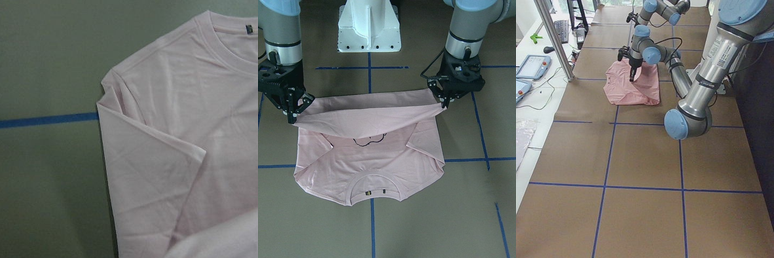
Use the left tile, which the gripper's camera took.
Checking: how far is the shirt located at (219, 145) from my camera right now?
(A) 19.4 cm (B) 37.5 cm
(B) 37.5 cm
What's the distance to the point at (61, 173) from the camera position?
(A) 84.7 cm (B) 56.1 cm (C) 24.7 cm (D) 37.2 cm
(D) 37.2 cm
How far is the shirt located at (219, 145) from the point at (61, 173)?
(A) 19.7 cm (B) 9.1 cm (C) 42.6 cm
(A) 19.7 cm
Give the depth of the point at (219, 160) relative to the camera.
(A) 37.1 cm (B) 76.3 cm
(A) 37.1 cm
